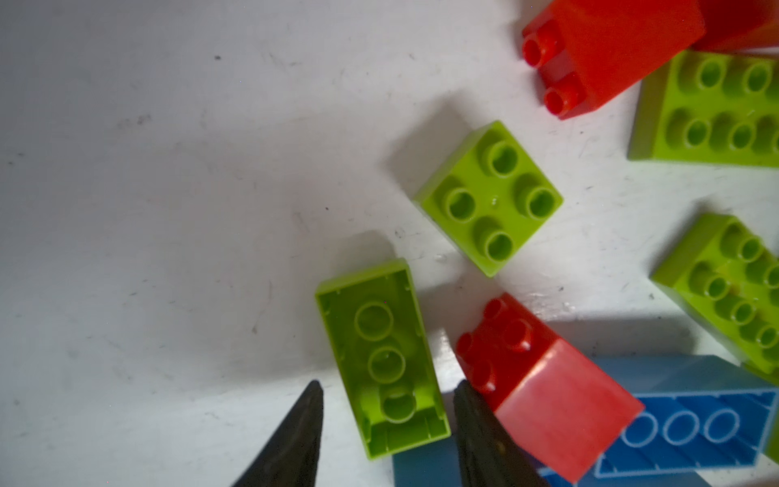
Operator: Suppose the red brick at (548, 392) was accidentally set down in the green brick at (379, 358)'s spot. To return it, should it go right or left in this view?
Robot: right
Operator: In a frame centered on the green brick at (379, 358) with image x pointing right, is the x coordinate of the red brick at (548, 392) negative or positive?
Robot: positive
